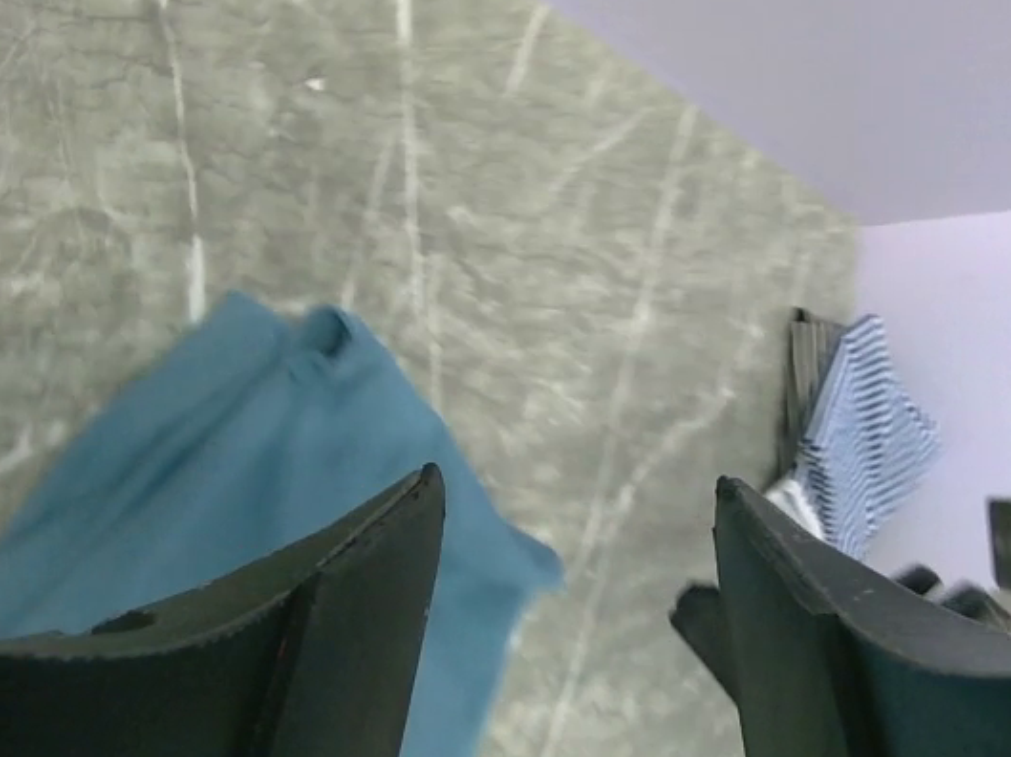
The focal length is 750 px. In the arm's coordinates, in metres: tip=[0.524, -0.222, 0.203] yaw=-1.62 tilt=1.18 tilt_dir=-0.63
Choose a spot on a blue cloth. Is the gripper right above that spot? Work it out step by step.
Blue cloth: at (268, 425)
Where the gripper would land: (214, 452)
Error right in the picture ≈ 0.017 m
Error up in the picture ≈ 0.009 m
Picture right, in the arm's axes = (cos(yaw), sin(yaw)) = (cos(-1.62), sin(-1.62)) = (-0.049, -0.999)
Picture up, in the arm's axes = (-sin(yaw), cos(yaw)) = (0.999, -0.049)
Move = error right × picture right + error up × picture up = 0.017 × (-0.049, -0.999) + 0.009 × (0.999, -0.049) = (0.008, -0.017) m
Goal = tip + move = (0.524, -0.222) + (0.008, -0.017) = (0.532, -0.239) m
Distance to move = √(0.008² + (-0.017)²) = 0.019 m
Lined up (within 0.02 m)? 0.019 < 0.02, so yes
